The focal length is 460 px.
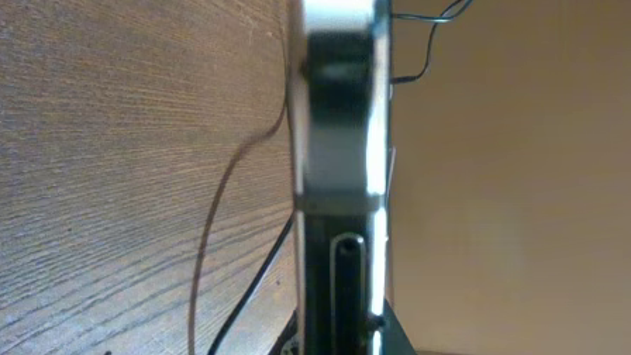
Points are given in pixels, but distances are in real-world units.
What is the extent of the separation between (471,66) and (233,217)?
701mm

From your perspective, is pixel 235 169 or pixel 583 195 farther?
pixel 583 195

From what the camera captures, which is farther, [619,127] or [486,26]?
[486,26]

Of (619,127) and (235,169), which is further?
(619,127)

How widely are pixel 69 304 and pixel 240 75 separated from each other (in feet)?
0.62

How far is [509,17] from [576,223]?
40.4cm

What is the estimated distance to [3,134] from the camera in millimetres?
157

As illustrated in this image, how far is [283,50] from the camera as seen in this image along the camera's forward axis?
0.40 meters

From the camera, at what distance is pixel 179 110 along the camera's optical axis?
250 mm

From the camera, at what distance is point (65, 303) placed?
0.18m

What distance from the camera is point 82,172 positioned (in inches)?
7.37

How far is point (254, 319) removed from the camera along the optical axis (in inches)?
12.78

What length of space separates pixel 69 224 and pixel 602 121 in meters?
0.86

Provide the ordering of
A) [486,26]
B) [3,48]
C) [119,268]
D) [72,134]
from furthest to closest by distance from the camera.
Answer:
[486,26], [119,268], [72,134], [3,48]

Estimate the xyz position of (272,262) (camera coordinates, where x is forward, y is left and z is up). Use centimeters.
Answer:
(35.6, 3.2, -6.5)

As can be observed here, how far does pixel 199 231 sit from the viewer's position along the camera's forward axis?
0.26m

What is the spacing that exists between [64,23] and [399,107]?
0.79m

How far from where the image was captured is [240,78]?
32.0 cm

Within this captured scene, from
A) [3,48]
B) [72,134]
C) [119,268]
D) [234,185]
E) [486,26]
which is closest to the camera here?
[3,48]

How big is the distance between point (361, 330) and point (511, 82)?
2.864 ft

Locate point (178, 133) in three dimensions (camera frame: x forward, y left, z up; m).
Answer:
(0.248, 0.072, 0.024)

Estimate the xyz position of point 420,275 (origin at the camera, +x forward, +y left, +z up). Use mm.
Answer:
(926, -215, -199)

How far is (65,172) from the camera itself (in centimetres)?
17.9
